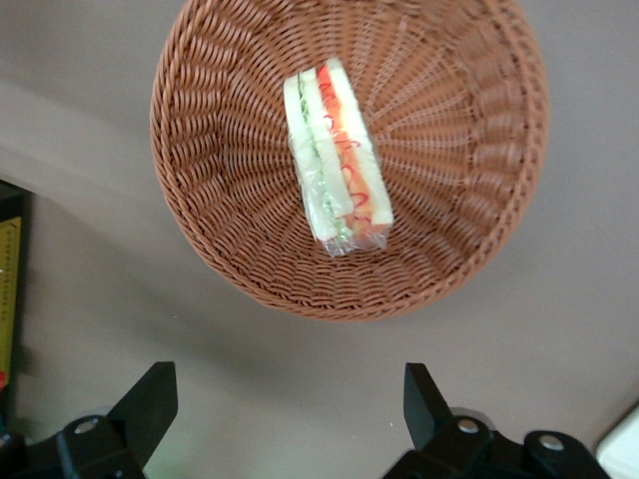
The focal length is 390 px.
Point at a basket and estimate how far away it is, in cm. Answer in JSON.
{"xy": [230, 230], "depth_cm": 34.7}
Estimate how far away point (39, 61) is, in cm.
34.3
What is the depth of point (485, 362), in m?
0.403
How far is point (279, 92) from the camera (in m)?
0.317
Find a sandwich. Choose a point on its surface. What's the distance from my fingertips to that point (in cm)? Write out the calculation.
Where the fingertips would meet: pixel (293, 368), depth ≈ 16.3 cm
Sandwich: pixel (338, 166), depth ≈ 24.6 cm
Ahead = object depth − fingertip depth = 24.6 − 16.3 = 8.3 cm
Right of the fingertips ≈ 2.3 cm
Down from the fingertips ≈ -10.2 cm
Straight-line distance = √(ahead² + right² + down²) = √(8.3² + 2.3² + (-10.2)²) = 13.3 cm
